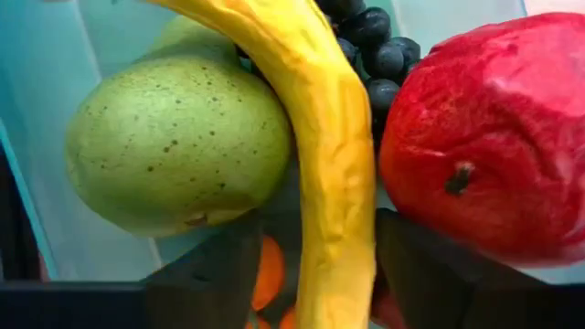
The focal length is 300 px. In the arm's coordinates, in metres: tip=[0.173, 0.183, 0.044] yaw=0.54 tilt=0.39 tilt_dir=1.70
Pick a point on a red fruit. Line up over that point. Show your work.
Red fruit: at (484, 137)
Where the gripper would land: (322, 219)
Offset right in the picture: about 0.033 m
Offset up in the picture: about 0.027 m
Picture right, in the arm's axes = (cos(yaw), sin(yaw)) = (cos(0.54), sin(0.54)) = (0.858, 0.514)
Picture up, in the arm's axes = (-sin(yaw), cos(yaw)) = (-0.514, 0.858)
Move = offset right * picture right + offset up * picture up = 0.033 * (0.858, 0.514) + 0.027 * (-0.514, 0.858) = (0.014, 0.040) m
New position = tip + move = (0.173, 0.183) + (0.014, 0.040) = (0.187, 0.223) m
Distance to move = sqrt(0.014^2 + 0.040^2) = 0.042 m
Already lined up (within 0.02 m)? 0.042 >= 0.02, so no
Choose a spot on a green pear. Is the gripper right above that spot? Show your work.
Green pear: at (178, 146)
Where the gripper would land: (322, 219)
Offset right in the picture: about -0.047 m
Offset up in the picture: about 0.025 m
Picture right, in the arm's axes = (cos(yaw), sin(yaw)) = (cos(0.54), sin(0.54)) = (0.858, 0.514)
Picture up, in the arm's axes = (-sin(yaw), cos(yaw)) = (-0.514, 0.858)
Move = offset right * picture right + offset up * picture up = -0.047 * (0.858, 0.514) + 0.025 * (-0.514, 0.858) = (-0.053, -0.003) m
New position = tip + move = (0.173, 0.183) + (-0.053, -0.003) = (0.120, 0.180) m
Distance to move = sqrt((-0.053)^2 + (-0.003)^2) = 0.053 m
Lined up (within 0.02 m)? 0.053 >= 0.02, so no
